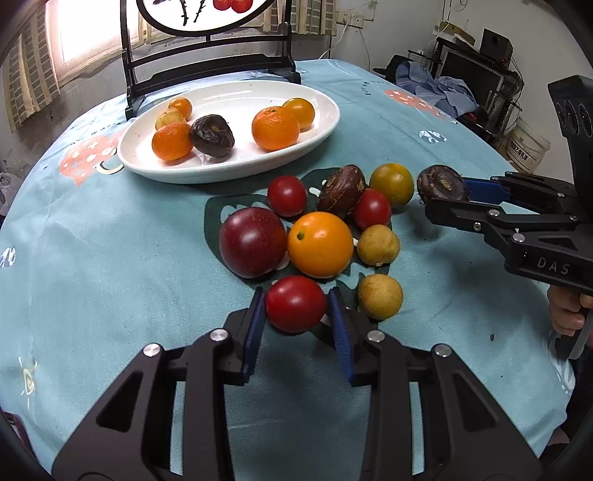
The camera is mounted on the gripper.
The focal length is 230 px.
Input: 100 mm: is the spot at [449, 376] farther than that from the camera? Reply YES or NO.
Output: NO.
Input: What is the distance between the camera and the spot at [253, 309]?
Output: 97 mm.
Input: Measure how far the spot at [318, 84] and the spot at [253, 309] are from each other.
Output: 456 mm.
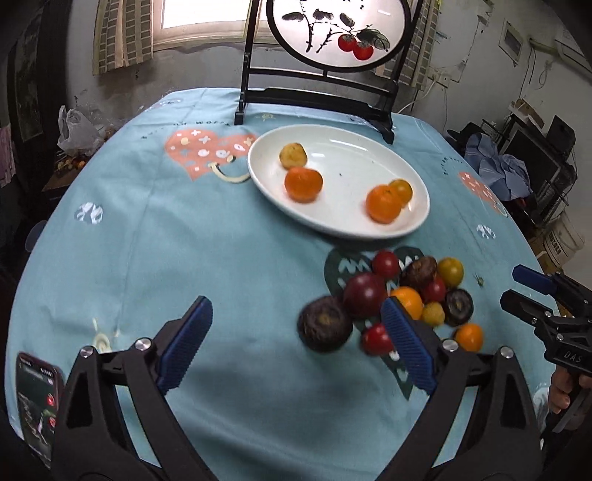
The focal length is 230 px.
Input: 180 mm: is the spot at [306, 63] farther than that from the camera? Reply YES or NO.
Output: YES.
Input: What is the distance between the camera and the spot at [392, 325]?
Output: 98 mm.
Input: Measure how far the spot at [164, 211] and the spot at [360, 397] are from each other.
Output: 267 mm.
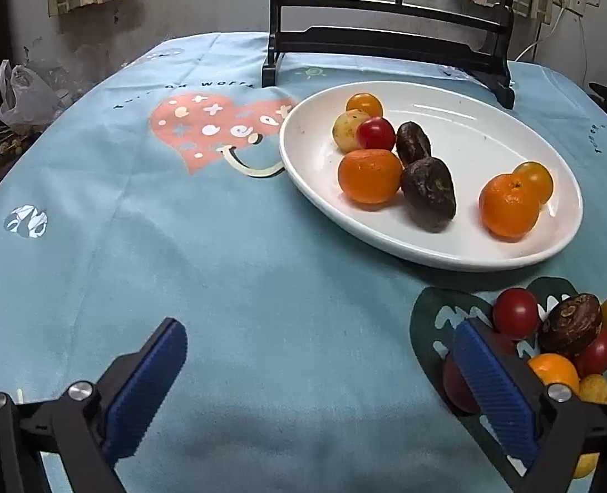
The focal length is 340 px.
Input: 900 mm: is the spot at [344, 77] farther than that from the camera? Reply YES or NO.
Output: NO.
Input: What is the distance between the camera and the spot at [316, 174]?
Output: 257 mm.
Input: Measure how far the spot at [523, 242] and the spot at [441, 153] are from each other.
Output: 120 mm.
